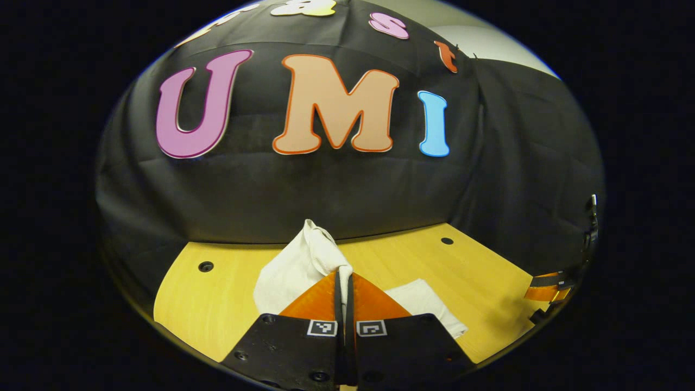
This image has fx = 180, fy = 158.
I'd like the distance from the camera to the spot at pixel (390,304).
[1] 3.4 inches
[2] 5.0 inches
1
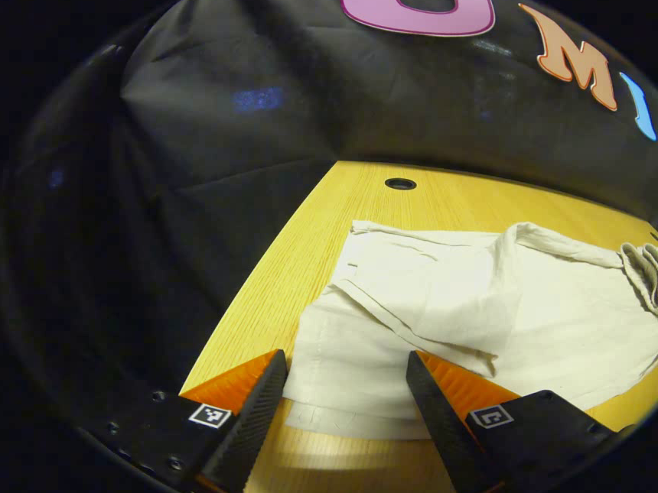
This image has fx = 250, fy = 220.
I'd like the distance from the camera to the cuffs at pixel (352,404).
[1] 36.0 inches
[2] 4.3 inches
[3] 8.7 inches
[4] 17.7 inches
2
